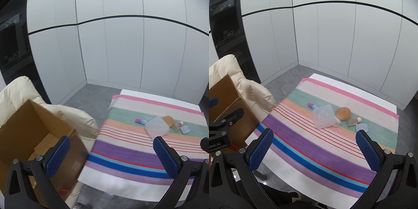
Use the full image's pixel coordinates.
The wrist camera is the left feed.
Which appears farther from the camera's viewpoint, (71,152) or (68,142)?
(71,152)

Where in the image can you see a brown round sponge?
(168, 120)

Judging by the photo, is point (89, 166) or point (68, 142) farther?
point (89, 166)

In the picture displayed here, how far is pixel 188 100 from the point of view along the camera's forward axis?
3.172 ft

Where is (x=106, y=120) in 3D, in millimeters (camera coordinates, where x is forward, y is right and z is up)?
(427, 11, -71)

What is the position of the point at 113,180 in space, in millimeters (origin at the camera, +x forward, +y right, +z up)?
(239, 25, -234)

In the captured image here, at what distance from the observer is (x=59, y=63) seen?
1.05 metres

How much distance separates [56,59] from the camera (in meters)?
1.00

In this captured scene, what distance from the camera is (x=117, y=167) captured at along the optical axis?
271mm

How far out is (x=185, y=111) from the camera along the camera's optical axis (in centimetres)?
40.9

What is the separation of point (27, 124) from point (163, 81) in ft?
4.35

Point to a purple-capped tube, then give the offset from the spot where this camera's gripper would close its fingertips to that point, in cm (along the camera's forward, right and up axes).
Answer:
[140, 121], offset (25.9, 14.0, -2.9)

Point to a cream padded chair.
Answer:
(7, 96)

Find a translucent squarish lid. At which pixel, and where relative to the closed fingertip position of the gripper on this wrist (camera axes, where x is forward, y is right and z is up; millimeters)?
(156, 128), offset (200, 187, -51)

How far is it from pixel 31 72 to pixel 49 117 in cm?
83.4

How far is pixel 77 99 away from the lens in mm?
1370

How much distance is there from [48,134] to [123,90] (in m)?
0.50

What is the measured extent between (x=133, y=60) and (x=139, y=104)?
0.81 m

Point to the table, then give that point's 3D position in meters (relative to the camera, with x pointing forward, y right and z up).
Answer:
(120, 185), at (0.224, 0.043, -0.245)

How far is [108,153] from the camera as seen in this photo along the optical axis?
0.31 m

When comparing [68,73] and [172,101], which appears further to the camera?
[68,73]

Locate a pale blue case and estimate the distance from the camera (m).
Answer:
(185, 130), 0.315 m

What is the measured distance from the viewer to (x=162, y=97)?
513 mm
